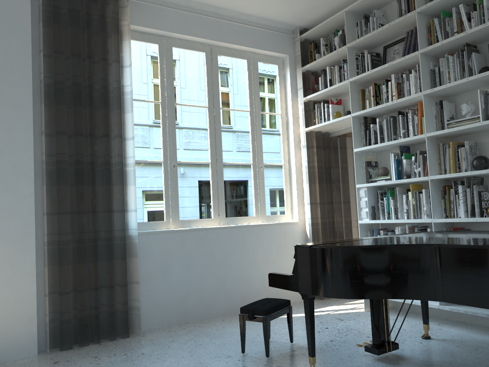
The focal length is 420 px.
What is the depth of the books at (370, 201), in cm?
436.3
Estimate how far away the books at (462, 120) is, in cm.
354.1
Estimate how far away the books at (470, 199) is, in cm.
354.1
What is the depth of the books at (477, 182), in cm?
347.7
